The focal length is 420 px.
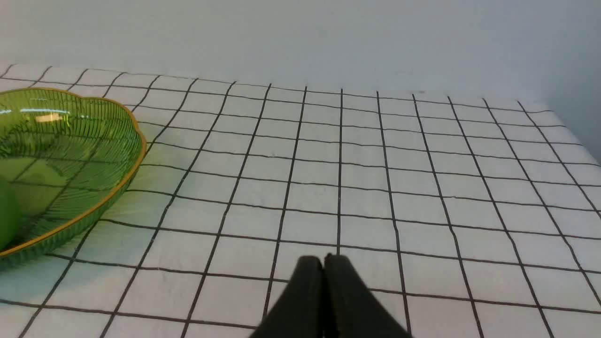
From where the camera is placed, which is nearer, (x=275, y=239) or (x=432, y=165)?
(x=275, y=239)

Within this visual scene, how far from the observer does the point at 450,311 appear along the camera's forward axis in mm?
303

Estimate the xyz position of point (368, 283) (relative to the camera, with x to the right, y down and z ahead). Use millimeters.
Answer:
(44, 80, 318)

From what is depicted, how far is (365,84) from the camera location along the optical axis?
579 mm

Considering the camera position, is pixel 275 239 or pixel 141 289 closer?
pixel 141 289

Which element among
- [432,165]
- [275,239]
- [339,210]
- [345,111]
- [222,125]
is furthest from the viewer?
[345,111]

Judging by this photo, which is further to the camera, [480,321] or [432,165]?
[432,165]

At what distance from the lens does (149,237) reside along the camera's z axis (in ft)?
1.113

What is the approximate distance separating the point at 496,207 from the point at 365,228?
5.26 inches

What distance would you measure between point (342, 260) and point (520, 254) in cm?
29.9

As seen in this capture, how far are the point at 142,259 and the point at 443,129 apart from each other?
0.366m

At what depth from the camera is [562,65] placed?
21.93 inches

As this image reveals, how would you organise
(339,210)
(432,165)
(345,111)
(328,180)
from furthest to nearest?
(345,111) → (432,165) → (328,180) → (339,210)

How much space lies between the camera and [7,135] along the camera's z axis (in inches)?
16.44

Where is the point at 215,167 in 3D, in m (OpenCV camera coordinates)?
(-0.093, -0.009, 0.421)

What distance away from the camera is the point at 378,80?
575 millimetres

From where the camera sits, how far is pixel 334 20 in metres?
0.526

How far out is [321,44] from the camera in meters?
0.545

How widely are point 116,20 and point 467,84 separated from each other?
46.0 cm

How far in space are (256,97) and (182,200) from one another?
0.212 metres

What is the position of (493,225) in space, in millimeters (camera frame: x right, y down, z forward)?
(164, 43, 381)

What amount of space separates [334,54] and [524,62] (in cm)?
24.7

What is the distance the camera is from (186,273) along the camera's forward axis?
313mm
